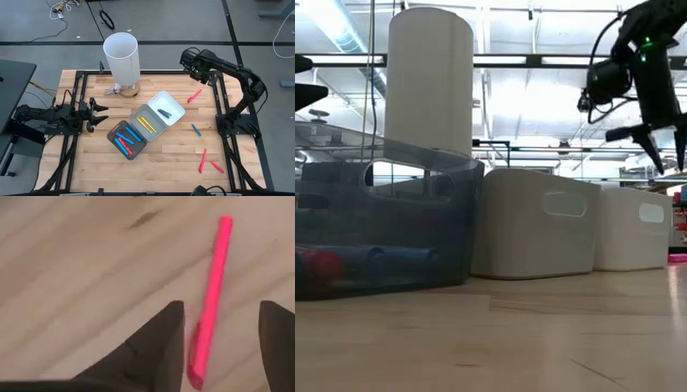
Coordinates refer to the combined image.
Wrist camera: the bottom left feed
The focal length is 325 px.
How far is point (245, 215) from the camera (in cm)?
26.1
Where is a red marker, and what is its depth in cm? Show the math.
Position in the image: (211, 299)
Edge pixels: (193, 385), (226, 215)
Apparent span = sqrt((226 - 193)^2 + (385 - 215)^2) = 173 px
Real span ≈ 14.0 cm
Distance from the camera = focal length * real span / apparent span = 325 * 14.0 / 173 = 26.3 cm
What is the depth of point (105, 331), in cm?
25.5
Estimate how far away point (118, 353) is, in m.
0.07
